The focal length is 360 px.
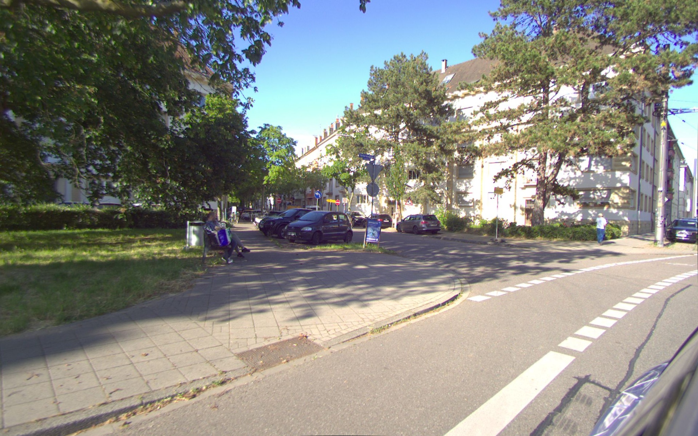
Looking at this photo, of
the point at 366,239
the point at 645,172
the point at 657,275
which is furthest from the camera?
the point at 645,172

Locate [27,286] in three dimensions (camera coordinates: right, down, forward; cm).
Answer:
(-498, 110, 567)

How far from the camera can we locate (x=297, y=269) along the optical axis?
8.40 metres

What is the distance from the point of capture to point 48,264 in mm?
7434

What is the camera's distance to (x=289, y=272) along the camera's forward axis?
310 inches

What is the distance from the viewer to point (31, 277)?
6.27 m

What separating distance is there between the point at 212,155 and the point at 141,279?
679 cm

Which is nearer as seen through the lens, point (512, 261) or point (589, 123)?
point (512, 261)

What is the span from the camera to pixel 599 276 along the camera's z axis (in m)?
9.24

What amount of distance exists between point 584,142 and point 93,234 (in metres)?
24.7

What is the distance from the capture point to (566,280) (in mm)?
8503

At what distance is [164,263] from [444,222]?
25802 mm

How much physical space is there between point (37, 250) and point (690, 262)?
21411 millimetres

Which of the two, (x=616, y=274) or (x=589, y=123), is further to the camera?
(x=589, y=123)

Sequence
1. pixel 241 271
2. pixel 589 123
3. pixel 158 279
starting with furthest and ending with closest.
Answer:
pixel 589 123 > pixel 241 271 > pixel 158 279

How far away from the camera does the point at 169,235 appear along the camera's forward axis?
52.6 ft

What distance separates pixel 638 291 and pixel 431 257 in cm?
669

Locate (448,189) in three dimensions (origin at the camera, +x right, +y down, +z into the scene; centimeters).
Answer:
(1228, -277, 4238)

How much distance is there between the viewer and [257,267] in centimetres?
830

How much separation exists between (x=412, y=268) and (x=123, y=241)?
441 inches

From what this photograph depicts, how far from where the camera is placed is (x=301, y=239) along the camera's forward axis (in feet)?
50.5

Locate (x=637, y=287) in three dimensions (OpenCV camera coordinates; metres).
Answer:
(6.32, 1.53, 7.78)

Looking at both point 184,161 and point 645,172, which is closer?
point 184,161
